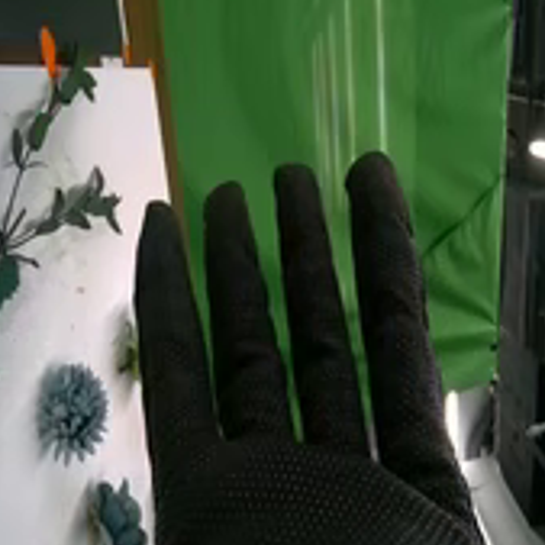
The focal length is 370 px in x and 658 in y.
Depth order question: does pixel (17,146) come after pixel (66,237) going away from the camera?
No.

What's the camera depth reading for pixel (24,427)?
21.2 cm.

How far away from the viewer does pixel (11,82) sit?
22.1 cm.

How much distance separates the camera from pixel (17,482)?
20.5 cm.

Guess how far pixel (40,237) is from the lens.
23.2 cm.

